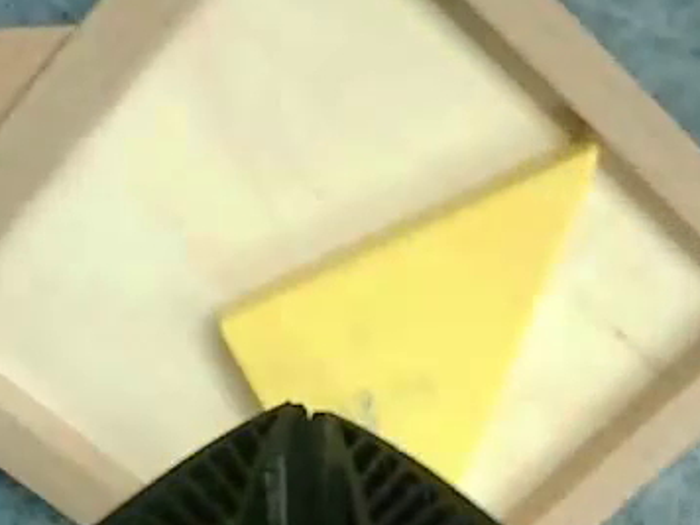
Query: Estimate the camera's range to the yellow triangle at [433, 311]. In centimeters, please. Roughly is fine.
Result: 15 cm.
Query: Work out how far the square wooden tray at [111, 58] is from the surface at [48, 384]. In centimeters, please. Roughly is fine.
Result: 6 cm.
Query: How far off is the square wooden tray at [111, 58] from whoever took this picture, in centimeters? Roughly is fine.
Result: 14 cm.
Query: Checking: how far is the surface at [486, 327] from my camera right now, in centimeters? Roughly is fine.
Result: 15 cm.
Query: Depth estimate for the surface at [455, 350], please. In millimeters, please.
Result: 151 mm.
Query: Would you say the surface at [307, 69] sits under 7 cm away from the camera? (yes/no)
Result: No.
